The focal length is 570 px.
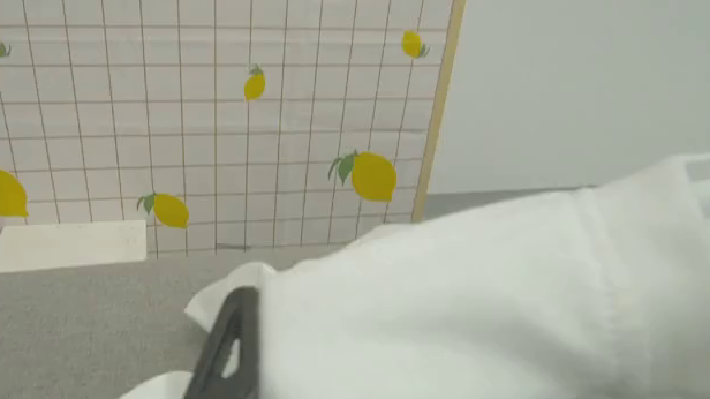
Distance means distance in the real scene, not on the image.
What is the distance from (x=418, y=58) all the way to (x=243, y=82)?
0.268m

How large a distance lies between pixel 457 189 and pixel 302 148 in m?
0.470

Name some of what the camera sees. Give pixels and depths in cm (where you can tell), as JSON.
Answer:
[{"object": "fabric", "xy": [485, 331]}, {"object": "pale box", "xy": [67, 245], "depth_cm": 78.6}]

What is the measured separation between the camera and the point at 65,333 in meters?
0.293

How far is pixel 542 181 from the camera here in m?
1.344

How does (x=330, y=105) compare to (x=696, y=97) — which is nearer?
(x=330, y=105)

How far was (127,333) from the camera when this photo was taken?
30.0 cm

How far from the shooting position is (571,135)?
131.5 centimetres

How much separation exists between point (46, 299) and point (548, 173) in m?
1.181

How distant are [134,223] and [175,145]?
0.470 feet

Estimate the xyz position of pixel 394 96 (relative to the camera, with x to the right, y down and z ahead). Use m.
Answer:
(0.053, -0.159, 0.931)

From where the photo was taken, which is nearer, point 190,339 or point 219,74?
point 190,339

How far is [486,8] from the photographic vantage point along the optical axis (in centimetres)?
112.4

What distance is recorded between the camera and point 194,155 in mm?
863

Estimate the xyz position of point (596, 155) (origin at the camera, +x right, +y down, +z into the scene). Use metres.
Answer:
(0.505, -0.091, 1.360)

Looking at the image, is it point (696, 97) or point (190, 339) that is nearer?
point (190, 339)

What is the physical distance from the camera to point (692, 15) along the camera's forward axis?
1.278 metres

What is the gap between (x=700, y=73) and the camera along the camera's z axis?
1.349 metres
